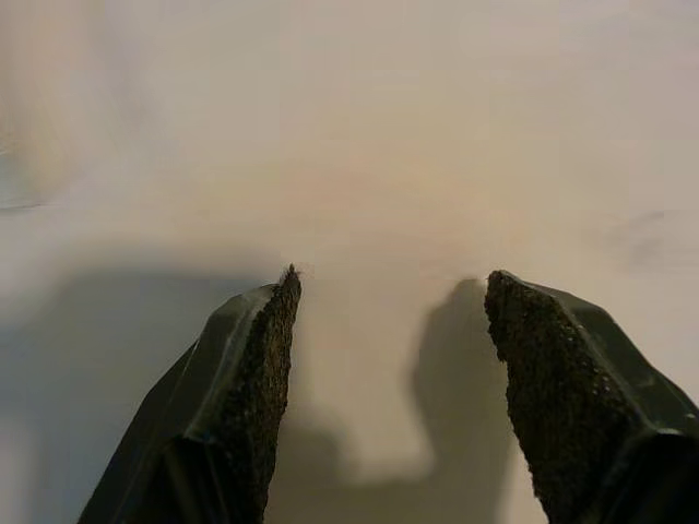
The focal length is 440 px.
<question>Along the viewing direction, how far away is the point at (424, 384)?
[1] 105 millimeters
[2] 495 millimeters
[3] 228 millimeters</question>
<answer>1</answer>
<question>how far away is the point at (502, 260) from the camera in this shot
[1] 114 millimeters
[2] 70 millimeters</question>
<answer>1</answer>
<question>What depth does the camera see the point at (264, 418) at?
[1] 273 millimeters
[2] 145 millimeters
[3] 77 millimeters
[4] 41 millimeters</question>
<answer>3</answer>
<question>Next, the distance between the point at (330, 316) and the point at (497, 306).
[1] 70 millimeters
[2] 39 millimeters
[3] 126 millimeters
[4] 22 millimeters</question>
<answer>2</answer>
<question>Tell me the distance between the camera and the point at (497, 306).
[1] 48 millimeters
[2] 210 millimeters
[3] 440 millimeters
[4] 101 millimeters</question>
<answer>4</answer>
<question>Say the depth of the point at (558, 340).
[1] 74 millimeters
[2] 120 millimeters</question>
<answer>1</answer>
